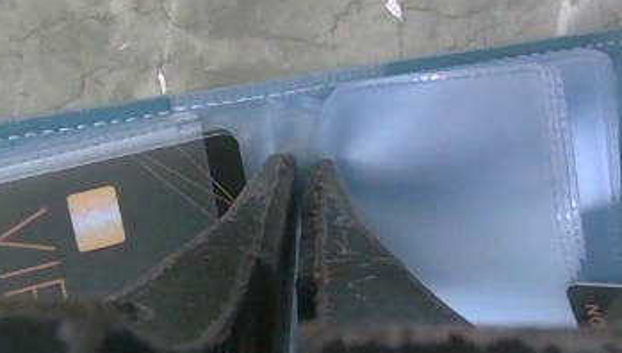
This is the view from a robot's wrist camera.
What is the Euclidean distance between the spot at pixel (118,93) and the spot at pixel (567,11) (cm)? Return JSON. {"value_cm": 9.2}
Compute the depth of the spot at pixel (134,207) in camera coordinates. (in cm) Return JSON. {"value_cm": 14.0}
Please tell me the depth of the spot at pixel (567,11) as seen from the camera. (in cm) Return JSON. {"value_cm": 15.6}
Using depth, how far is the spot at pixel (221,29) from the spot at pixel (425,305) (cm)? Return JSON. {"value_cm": 7.9}
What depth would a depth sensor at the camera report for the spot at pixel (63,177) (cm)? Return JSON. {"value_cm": 13.8}
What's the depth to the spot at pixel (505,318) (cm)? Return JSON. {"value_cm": 15.3}
